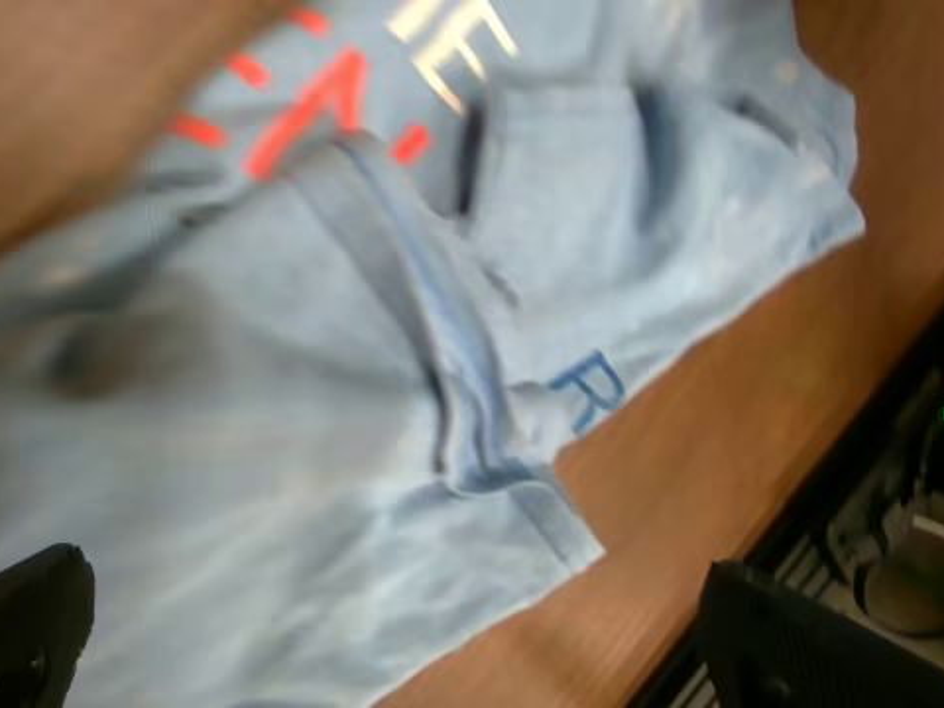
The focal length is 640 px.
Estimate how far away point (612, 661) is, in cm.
33.6
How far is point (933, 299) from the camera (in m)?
0.385
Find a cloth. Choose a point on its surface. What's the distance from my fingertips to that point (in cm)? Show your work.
Where the fingertips would meet: at (393, 581), depth ≈ 9.5 cm
Cloth: at (254, 390), depth ≈ 19.4 cm
Ahead = object depth − fingertip depth = 19.4 − 9.5 = 9.9 cm
Right of the fingertips ≈ -4.3 cm
Down from the fingertips ≈ -2.3 cm
Distance = √(ahead² + right² + down²) = √(9.9² + (-4.3)² + (-2.3)²) = 11.0 cm
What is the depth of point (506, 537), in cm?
24.9
